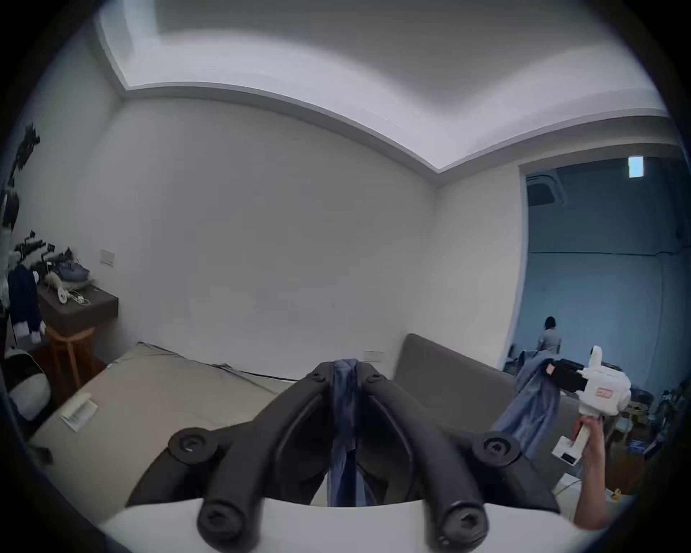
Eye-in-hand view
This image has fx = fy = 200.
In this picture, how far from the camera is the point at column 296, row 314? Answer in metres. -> 1.324 metres
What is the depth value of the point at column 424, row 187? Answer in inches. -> 65.4 inches
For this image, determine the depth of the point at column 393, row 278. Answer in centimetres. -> 156.9 centimetres
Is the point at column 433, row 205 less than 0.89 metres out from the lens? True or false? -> false
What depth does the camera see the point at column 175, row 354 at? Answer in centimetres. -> 100.9 centimetres
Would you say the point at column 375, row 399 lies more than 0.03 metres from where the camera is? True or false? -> true
